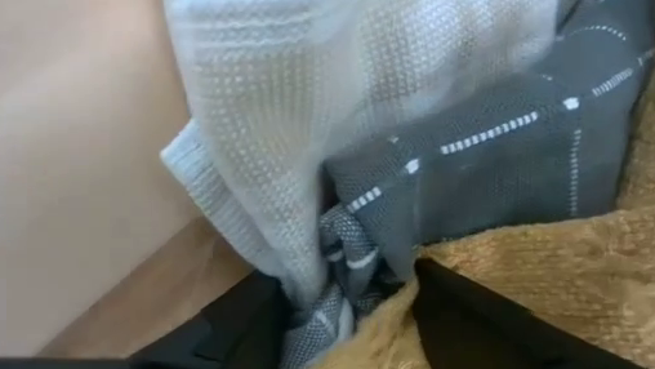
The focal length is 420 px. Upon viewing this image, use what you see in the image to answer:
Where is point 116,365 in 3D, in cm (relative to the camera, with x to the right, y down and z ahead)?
(-1.8, 1.5, 3.3)

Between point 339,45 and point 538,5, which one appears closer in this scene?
point 339,45

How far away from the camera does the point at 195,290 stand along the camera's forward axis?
9.8 cm

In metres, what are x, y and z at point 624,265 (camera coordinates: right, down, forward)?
(0.064, 0.017, 0.093)

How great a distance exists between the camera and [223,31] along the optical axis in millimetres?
75

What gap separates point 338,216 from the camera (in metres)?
0.091

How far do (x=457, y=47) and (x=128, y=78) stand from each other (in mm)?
74

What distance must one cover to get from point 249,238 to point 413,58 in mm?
52

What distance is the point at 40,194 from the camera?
0.081 m

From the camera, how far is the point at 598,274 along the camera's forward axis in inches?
3.64

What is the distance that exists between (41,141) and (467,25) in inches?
3.76

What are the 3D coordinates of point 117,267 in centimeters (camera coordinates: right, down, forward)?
(-4.7, 1.8, 8.9)

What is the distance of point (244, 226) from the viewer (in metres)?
0.089

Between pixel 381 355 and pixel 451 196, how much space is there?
0.127 feet

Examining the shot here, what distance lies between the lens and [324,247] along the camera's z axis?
0.092 m

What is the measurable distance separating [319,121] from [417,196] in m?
0.028

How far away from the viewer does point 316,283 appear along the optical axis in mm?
90

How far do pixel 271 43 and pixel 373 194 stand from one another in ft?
0.120

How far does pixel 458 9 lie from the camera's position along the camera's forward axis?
9.8 cm
